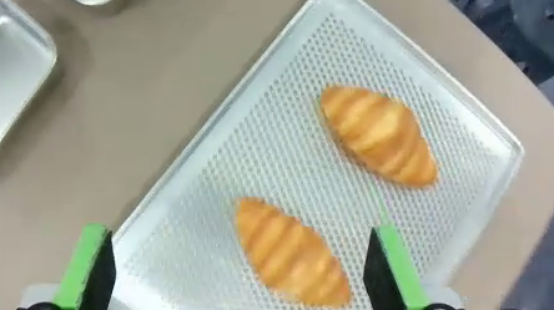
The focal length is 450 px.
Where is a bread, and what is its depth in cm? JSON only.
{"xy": [292, 259], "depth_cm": 38.3}
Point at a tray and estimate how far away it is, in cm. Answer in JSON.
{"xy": [189, 289], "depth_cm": 41.7}
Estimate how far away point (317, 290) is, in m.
0.386
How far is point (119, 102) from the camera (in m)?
0.436
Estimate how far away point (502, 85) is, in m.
0.478
